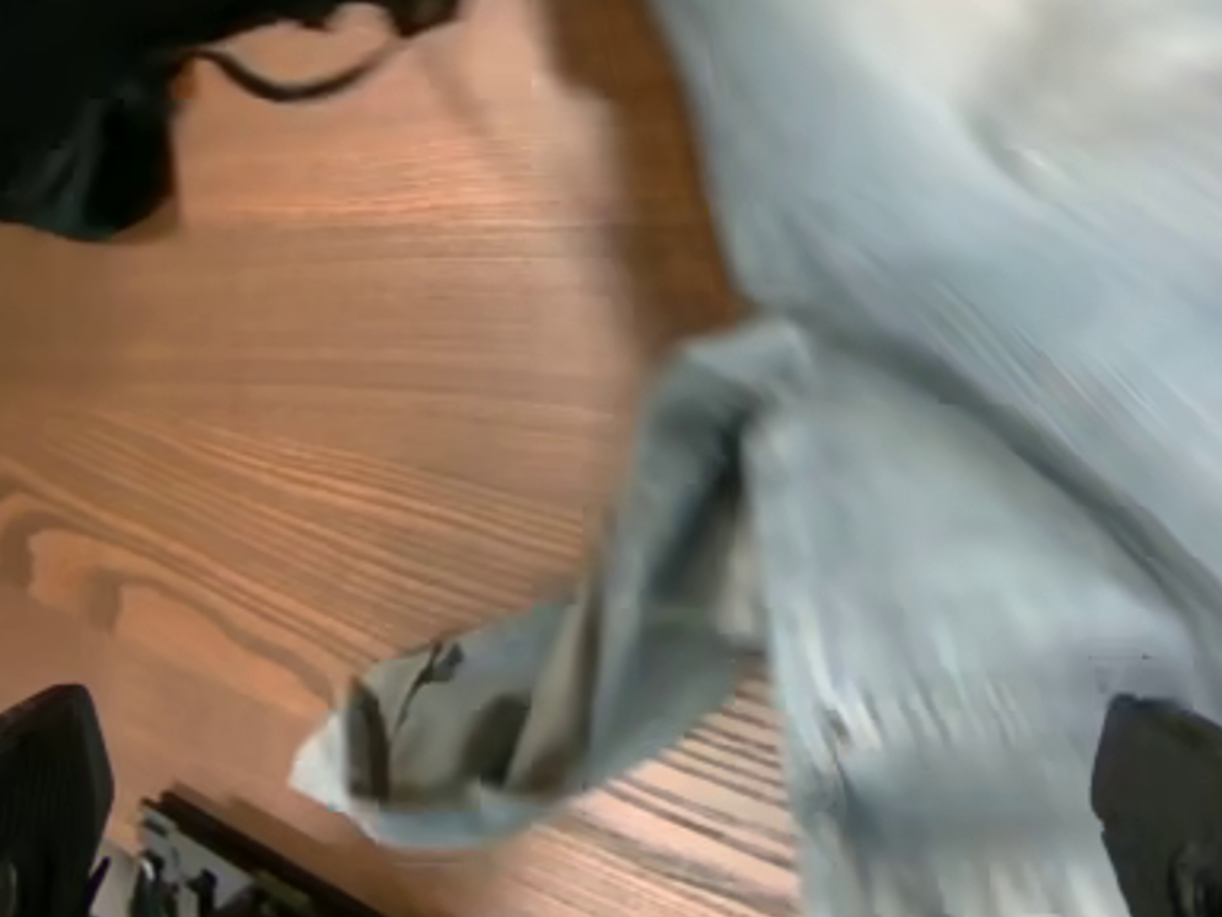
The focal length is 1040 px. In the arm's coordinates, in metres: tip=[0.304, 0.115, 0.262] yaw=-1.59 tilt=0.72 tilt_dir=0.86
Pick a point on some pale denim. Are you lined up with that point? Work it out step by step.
Pale denim: pixel (1144, 367)
Spot straight below the gripper: (1108, 486)
Offset right in the picture: about 0.010 m
Offset up in the picture: about 0.035 m
Picture right, in the arm's axes = (cos(yaw), sin(yaw)) = (cos(-1.59), sin(-1.59)) = (-0.019, -1.000)
Picture up, in the arm's axes = (-sin(yaw), cos(yaw)) = (1.000, -0.019)
Move = offset right * picture right + offset up * picture up = 0.010 * (-0.019, -1.000) + 0.035 * (1.000, -0.019) = (0.035, -0.011) m
Goal = tip + move = (0.304, 0.115) + (0.035, -0.011) = (0.339, 0.104) m
Distance to move = sqrt(0.035^2 + (-0.011)^2) = 0.037 m
Lined up (within 0.02 m)? 0.037 >= 0.02, so no
